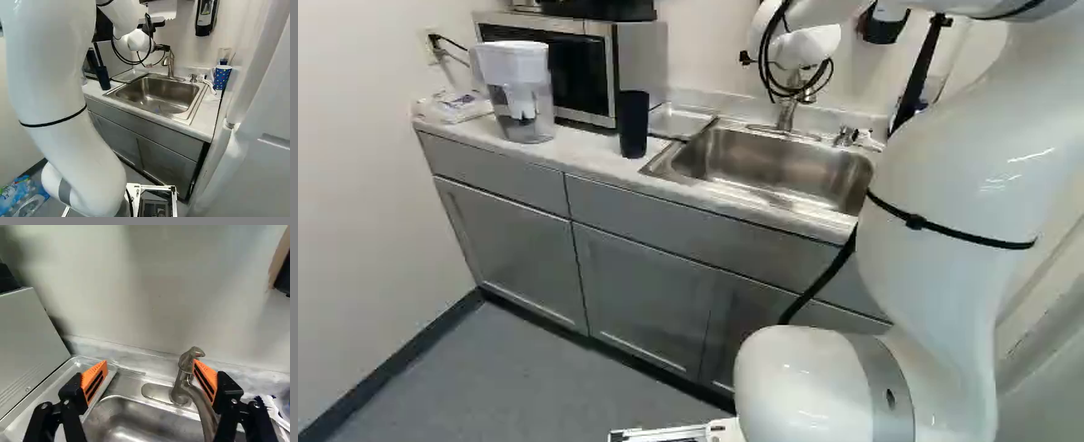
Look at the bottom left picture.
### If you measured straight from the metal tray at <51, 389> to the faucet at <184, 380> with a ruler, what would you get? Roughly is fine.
About 18 inches.

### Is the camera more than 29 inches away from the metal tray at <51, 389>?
No.

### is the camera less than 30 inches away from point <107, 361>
Yes.

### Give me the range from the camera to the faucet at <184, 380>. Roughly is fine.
11 inches, roughly.

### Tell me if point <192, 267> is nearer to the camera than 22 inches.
Yes.

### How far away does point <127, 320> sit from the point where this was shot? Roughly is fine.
The camera is 15 inches from point <127, 320>.

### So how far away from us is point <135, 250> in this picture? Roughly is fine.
The depth is 10 inches.

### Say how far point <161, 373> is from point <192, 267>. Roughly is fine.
Straight line: 14 inches.

